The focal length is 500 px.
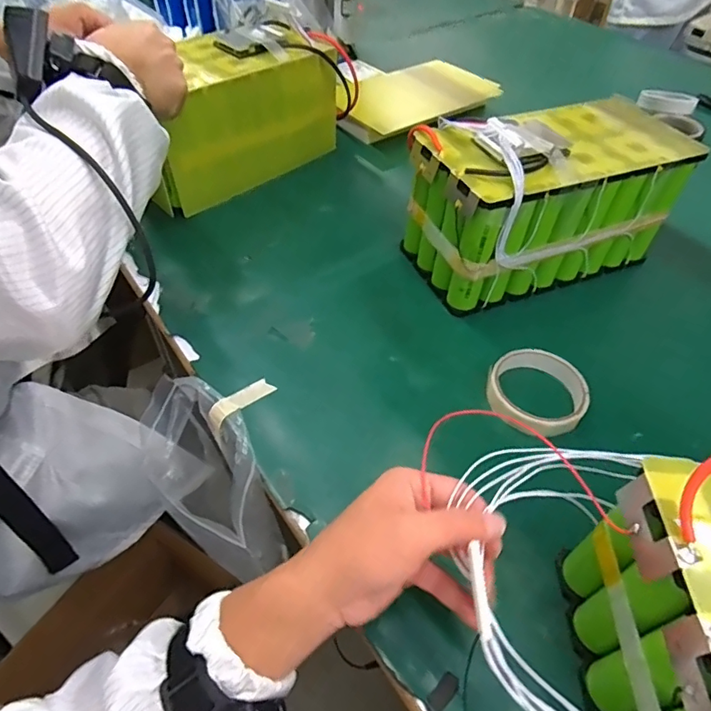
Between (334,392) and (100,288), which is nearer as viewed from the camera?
(100,288)

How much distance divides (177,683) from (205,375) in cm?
26.2

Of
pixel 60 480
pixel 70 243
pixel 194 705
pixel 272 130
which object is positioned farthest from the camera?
pixel 272 130

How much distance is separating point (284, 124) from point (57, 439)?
483 millimetres

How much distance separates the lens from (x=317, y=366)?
500 millimetres

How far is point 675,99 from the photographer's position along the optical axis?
833 millimetres

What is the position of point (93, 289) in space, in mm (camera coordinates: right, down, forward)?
(-189, -48, 362)

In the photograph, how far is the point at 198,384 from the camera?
1.544 ft

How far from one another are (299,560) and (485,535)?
10.6 centimetres

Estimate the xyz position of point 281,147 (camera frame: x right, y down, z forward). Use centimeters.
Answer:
(-10.2, -28.6, 68.8)

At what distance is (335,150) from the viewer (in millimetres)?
760

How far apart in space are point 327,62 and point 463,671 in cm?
68.7

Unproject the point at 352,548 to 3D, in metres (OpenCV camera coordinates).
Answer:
(-0.002, 0.105, 0.272)

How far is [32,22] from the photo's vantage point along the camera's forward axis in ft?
1.260

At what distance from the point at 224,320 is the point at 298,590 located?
0.323 m

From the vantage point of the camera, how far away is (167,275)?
22.32 inches

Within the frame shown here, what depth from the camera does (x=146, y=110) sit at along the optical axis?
40.0 centimetres

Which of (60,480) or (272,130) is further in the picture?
(272,130)

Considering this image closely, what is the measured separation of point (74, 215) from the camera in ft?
1.131

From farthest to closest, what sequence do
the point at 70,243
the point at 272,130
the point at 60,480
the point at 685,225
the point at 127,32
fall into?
the point at 685,225 > the point at 272,130 > the point at 60,480 > the point at 127,32 > the point at 70,243

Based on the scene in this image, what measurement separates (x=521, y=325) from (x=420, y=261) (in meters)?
0.137

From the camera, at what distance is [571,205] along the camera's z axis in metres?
0.484

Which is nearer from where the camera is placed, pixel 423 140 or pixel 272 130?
pixel 423 140
